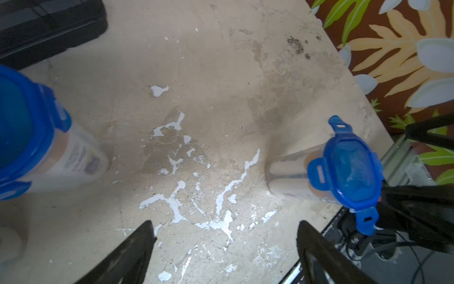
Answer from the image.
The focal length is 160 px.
Operator: Check whether the lid near (x=346, y=173) lies right of the TCP. (yes/no)
Robot: Yes.
Operator: What's the distance from my viewpoint to the lid near (x=346, y=173)? Round it.
Robot: 18 centimetres.
